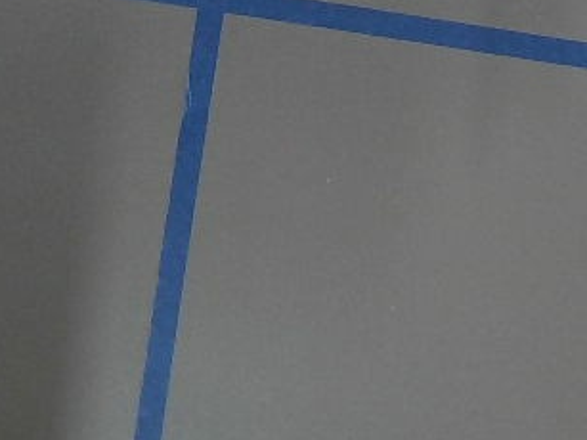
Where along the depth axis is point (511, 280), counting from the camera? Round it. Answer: Approximately 14 inches.
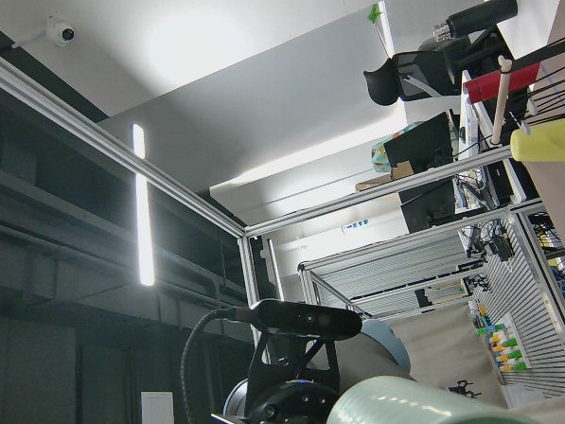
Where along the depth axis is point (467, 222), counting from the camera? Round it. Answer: Approximately 75 inches.
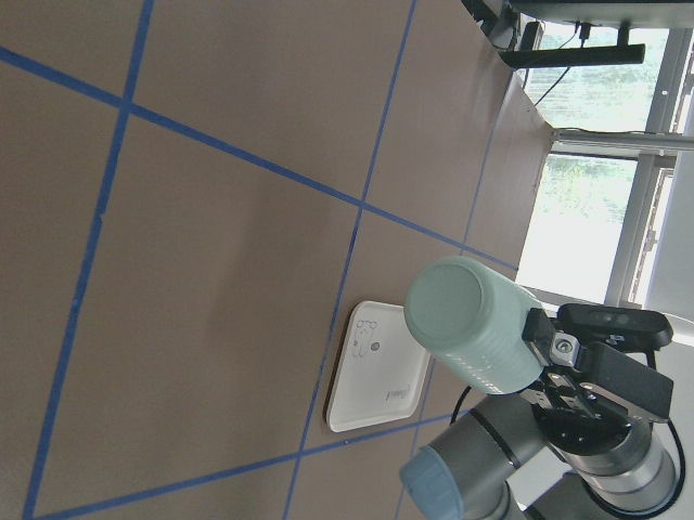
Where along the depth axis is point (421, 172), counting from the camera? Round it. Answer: Approximately 35 inches.
